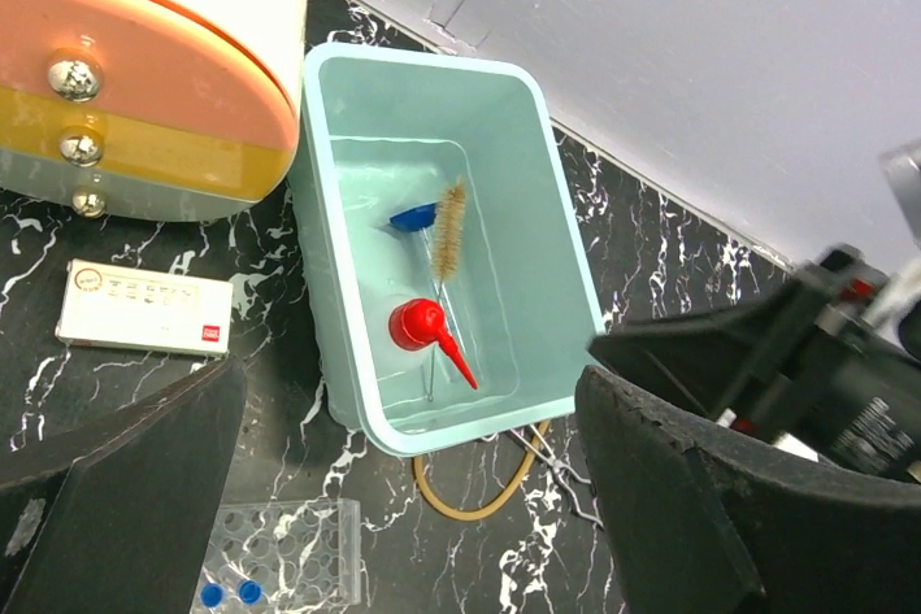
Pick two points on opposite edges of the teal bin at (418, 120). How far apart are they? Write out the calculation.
Actual span ~ 28.9 cm
Edges: (405, 50), (480, 437)
Span in pixels = sqrt((480 - 405)**2 + (437 - 50)**2) = 394 px
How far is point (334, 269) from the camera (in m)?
0.360
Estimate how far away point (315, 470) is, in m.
0.464
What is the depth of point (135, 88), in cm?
27.4
